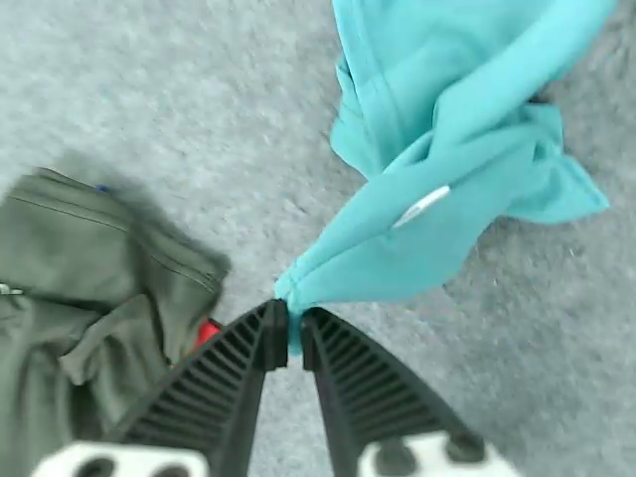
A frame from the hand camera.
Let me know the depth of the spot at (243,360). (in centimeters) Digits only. 10.5
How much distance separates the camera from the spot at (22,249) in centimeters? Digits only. 26.8
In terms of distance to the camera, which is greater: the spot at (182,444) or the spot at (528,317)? spot at (528,317)
